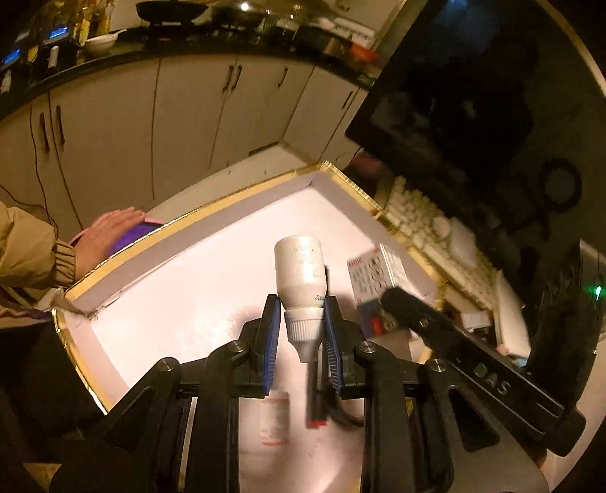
Which is closer to where the photo was taken from, the surface at column 258, row 186 or the surface at column 299, row 48?
the surface at column 258, row 186
Out of the surface at column 138, row 307 and the surface at column 105, row 261, which one is the farther away?
the surface at column 138, row 307
By how much does the camera's distance to the surface at column 397, row 244 exceed its distance to the surface at column 409, row 382?
8.3 inches
How far is the surface at column 297, row 108 from where the picture was taken?
56.7 inches
Estimate the true distance between the surface at column 397, row 244 and the surface at column 258, row 186.
7.2 inches
Find the real distance, not the image one, between the surface at column 105, row 261 and the surface at column 409, row 382.
6.8 inches
